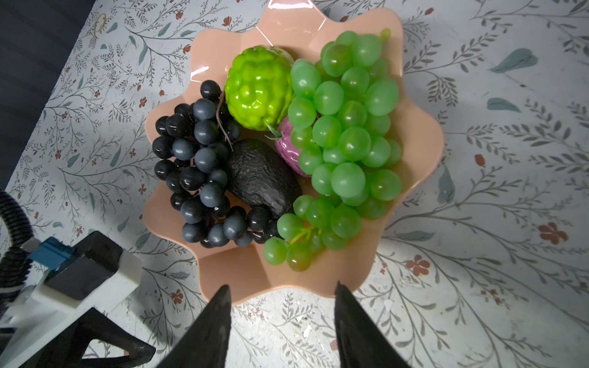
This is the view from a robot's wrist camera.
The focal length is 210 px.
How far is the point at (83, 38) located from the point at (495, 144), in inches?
Approx. 27.4 in.

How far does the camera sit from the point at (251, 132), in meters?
Approx. 0.203 m.

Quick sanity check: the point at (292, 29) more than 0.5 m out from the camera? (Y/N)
N.

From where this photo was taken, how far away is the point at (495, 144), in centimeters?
Approx. 16.9 cm.

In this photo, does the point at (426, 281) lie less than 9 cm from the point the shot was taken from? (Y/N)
N.

